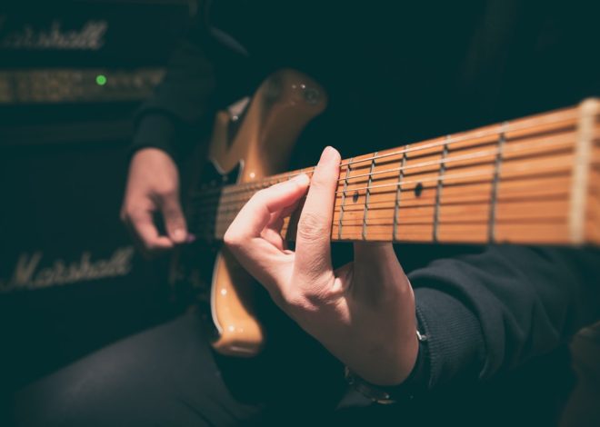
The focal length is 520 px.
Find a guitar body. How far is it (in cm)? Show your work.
Location: (242, 163)
Opposite edges: (215, 348), (277, 73)
Apparent size = sqrt((277 - 215)**2 + (348 - 73)**2) = 282 px
Physical size ~ 32.0 cm
Distance = focal length * physical size / apparent size = 520 * 32.0 / 282 = 59.0 cm
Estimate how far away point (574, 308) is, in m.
0.451
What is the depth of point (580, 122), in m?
0.282
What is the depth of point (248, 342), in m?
0.546
